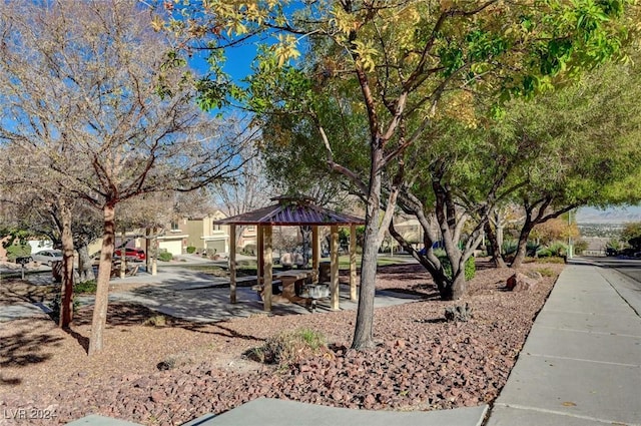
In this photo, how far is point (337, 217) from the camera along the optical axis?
583 inches

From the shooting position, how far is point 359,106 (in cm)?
929

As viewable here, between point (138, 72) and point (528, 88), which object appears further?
point (138, 72)

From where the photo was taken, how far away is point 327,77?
877 cm

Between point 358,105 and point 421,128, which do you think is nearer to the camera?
point 421,128

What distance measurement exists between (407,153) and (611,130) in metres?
4.81

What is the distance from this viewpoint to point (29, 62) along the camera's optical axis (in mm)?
9062

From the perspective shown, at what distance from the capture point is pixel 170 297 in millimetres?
17438

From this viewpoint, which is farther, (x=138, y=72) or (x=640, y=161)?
(x=640, y=161)

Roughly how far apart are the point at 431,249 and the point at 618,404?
382 inches

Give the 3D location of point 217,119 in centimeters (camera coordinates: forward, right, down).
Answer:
(996, -198, -179)

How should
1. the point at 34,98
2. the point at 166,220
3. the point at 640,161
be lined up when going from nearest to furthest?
the point at 34,98, the point at 640,161, the point at 166,220

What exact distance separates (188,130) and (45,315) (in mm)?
7346

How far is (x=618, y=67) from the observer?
37.2 feet

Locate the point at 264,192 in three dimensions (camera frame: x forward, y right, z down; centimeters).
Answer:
(3231, -347, -125)

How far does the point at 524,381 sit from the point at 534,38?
14.0 ft

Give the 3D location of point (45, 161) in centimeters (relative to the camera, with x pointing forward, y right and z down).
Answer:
(888, -472, -88)

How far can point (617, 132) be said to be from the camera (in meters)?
11.6

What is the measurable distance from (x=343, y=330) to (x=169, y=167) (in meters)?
4.50

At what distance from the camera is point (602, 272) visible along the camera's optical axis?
2369cm

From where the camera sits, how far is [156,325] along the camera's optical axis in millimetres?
11992

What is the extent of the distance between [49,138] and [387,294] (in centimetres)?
1119

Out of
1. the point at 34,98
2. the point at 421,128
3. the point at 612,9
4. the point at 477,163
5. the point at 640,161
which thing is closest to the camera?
the point at 612,9
